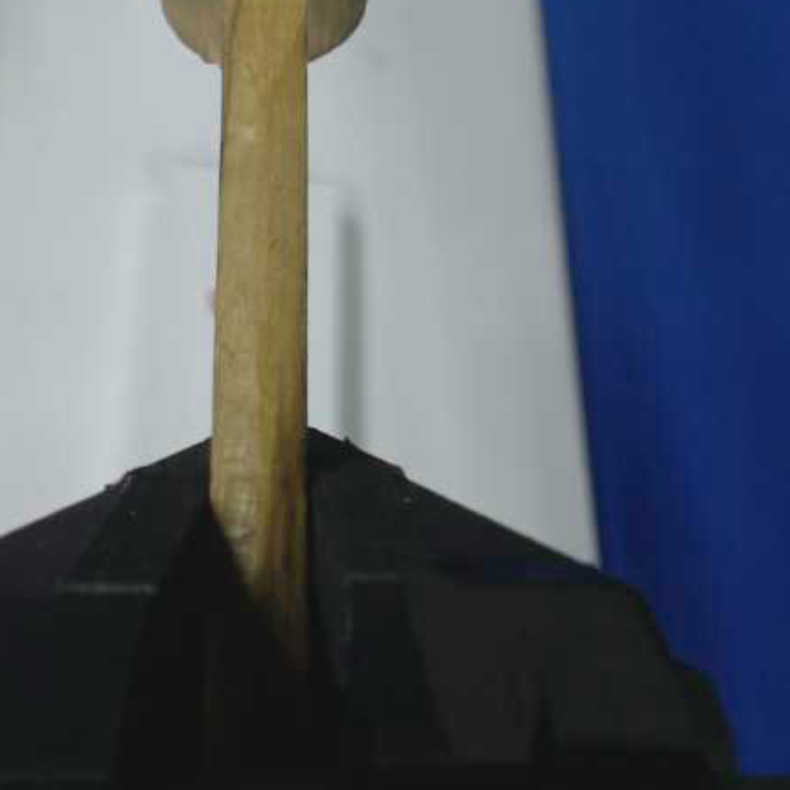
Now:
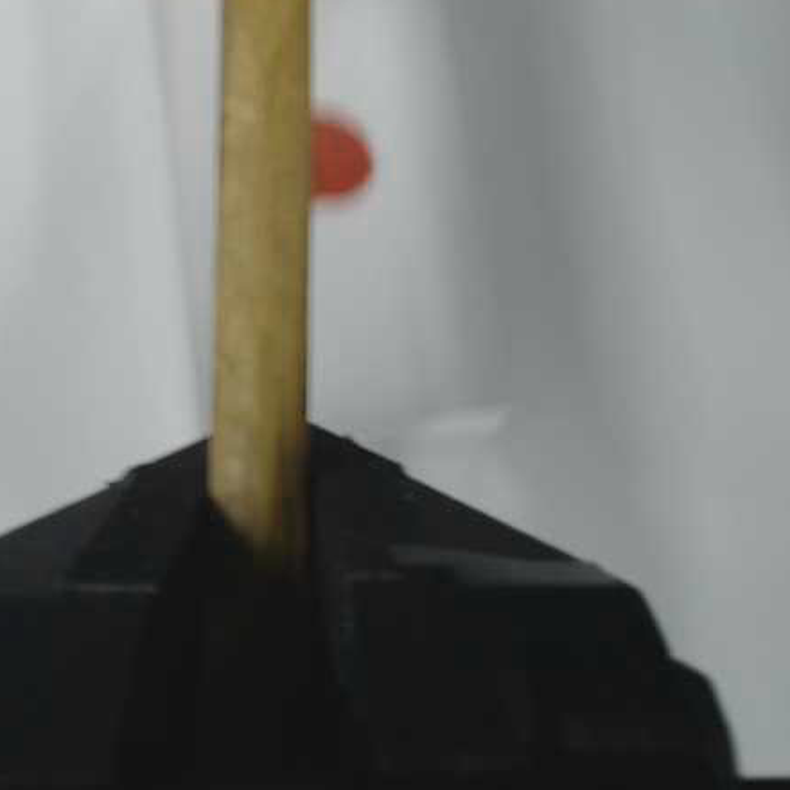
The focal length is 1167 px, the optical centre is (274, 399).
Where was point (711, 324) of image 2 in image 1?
out of view
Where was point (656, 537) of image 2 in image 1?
out of view
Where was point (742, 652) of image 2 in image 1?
out of view
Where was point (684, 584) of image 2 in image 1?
out of view
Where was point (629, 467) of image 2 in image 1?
out of view
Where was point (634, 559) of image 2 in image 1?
out of view
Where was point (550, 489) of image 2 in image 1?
out of view
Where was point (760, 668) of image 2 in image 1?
out of view
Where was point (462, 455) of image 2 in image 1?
out of view
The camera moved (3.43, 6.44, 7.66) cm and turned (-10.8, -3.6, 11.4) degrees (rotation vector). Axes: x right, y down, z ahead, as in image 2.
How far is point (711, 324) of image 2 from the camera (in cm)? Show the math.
Same point in image 1: out of view, so can't triangulate
Estimated depth ≈ 24.2 cm
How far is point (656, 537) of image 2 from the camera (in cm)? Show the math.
Same point in image 1: out of view, so can't triangulate
Estimated depth ≈ 23.1 cm
